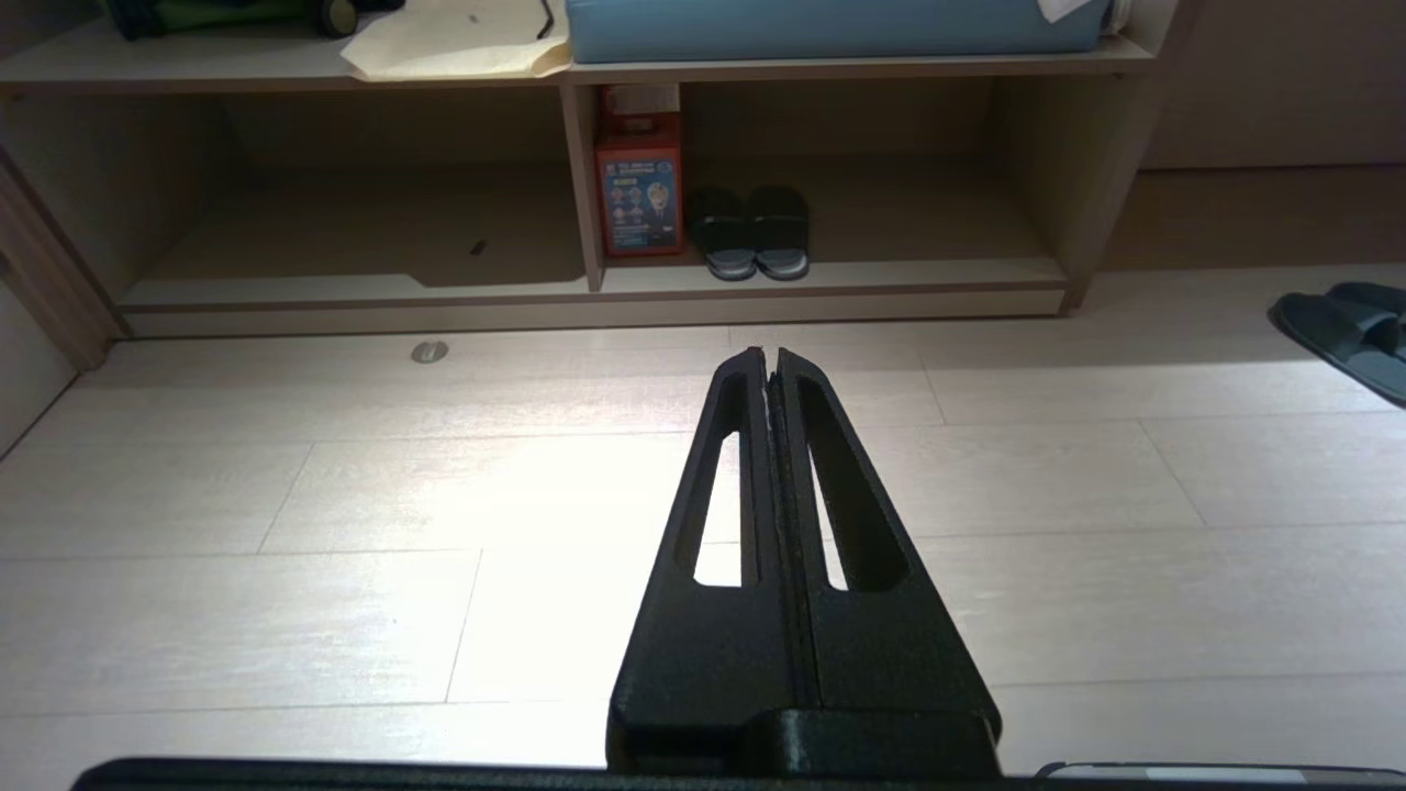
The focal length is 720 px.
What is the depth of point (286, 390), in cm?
112.1
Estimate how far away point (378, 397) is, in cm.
110.6
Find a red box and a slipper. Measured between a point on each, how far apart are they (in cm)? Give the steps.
Red box: at (637, 155), depth ≈ 113.4 cm
Slipper: at (778, 207), depth ≈ 131.3 cm
Offset across the image ≈ 24.4 cm
Depth offset = 131.3 - 113.4 = 17.9 cm
Total distance = √(offset across the image² + depth offset²) = √(24.4² + 17.9²) = 30.3 cm
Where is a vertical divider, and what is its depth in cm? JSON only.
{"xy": [578, 95], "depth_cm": 98.0}
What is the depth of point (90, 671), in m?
0.785
